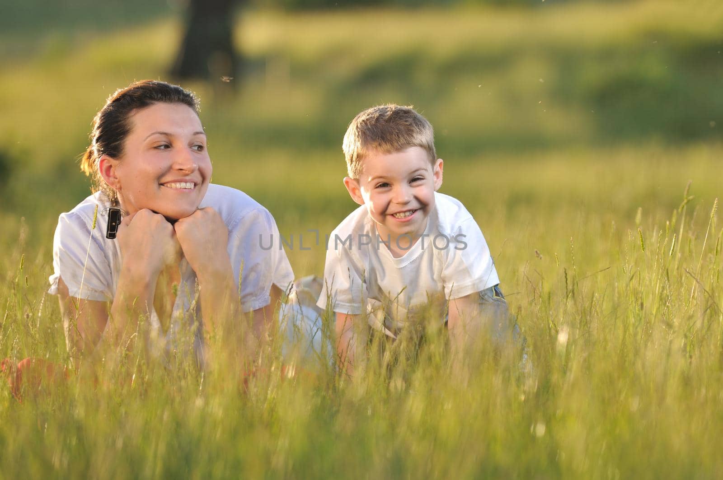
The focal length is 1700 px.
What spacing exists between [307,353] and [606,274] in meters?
1.89

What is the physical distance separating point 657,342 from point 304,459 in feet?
4.71

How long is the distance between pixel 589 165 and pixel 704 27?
13259 mm

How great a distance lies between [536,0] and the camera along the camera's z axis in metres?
54.2

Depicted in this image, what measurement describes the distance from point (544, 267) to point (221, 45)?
2237 cm

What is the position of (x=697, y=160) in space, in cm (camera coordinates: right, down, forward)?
(406, -96, 2056)

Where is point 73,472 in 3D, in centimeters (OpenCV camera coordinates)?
(-75, 60, 442)

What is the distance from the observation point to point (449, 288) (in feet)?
22.1

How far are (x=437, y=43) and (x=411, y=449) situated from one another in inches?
1259

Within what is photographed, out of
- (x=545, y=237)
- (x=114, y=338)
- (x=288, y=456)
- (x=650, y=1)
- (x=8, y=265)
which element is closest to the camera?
(x=288, y=456)

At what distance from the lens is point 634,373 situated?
17.6 feet

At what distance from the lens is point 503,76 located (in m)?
31.7

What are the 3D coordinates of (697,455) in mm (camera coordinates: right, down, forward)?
(887, 570, 4500)

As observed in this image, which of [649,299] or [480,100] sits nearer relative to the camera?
[649,299]

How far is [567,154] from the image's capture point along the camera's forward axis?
79.9 ft

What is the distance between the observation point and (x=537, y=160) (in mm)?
24141

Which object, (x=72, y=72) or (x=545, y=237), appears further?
(x=72, y=72)

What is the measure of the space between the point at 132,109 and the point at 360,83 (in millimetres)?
27480

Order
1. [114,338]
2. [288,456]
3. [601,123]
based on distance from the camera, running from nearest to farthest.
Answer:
[288,456] < [114,338] < [601,123]

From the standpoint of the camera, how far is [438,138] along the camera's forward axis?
28.1 metres

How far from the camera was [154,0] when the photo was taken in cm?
7856

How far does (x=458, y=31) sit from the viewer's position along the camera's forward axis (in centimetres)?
3772

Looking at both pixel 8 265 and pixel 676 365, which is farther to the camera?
pixel 8 265
